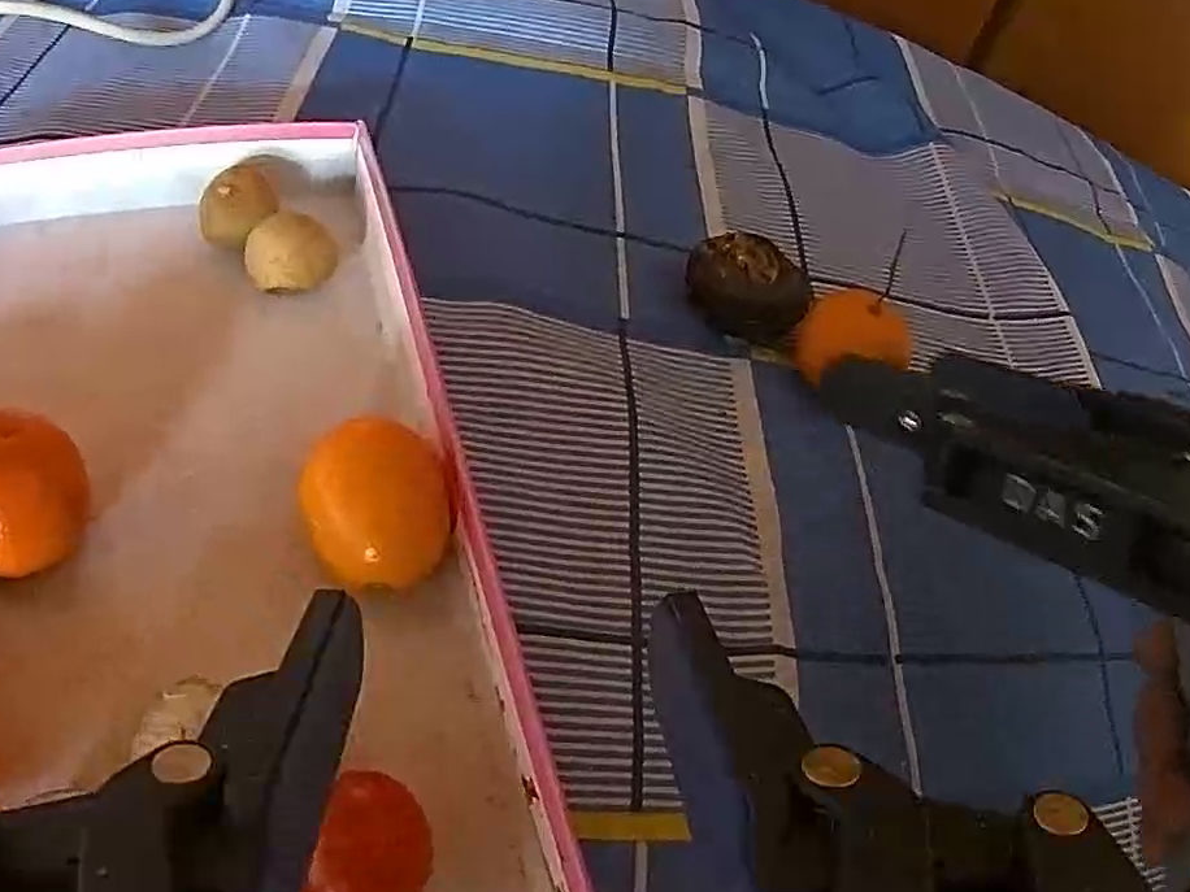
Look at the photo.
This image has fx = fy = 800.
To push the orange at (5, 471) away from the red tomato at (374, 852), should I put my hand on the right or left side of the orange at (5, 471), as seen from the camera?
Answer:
right
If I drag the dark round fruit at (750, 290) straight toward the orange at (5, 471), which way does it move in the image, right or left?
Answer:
left
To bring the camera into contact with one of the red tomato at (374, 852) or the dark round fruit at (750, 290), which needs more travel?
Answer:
the dark round fruit
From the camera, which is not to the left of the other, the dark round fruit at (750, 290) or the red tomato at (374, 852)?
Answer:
the dark round fruit
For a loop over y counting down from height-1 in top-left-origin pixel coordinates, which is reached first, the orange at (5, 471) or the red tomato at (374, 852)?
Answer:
the red tomato
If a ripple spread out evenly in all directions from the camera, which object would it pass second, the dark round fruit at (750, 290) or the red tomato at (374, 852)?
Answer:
the dark round fruit
